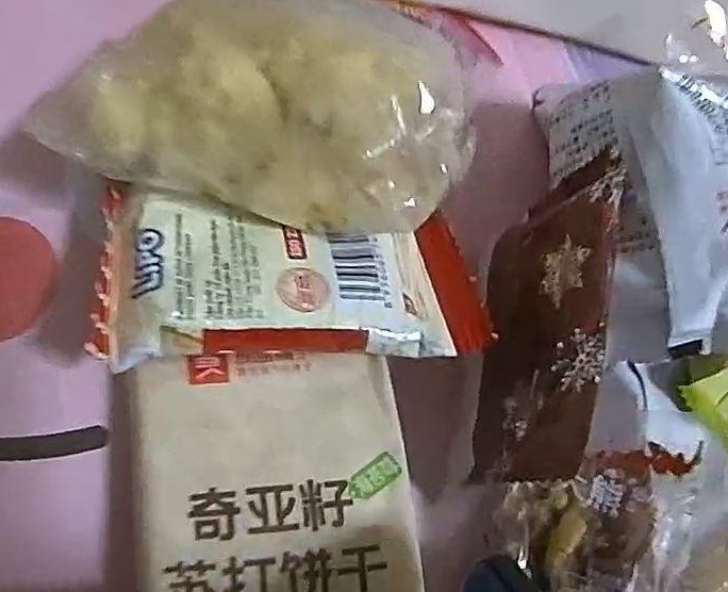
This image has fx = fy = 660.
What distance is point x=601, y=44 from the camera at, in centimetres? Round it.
24 cm, roughly.
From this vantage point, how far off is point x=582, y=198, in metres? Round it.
Somewhere near 0.15 m.
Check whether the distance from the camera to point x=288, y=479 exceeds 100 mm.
Yep
